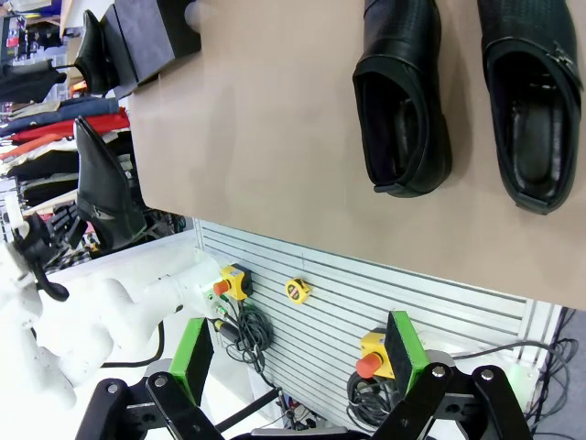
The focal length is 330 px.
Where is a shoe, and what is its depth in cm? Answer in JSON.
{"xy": [532, 73], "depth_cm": 17.1}
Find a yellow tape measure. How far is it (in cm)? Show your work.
Pixel: (296, 288)
Opposite edges: (288, 281), (305, 299)
Apparent span = sqrt((305 - 288)^2 + (299 - 281)^2) = 25 px
Physical span: about 5.9 cm
Distance from the camera = focal length * physical span / apparent span = 330 * 5.9 / 25 = 77.9 cm
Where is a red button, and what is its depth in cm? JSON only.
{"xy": [371, 362], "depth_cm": 54.9}
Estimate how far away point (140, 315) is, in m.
0.807
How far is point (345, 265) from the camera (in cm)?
65.9
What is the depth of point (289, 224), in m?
0.535
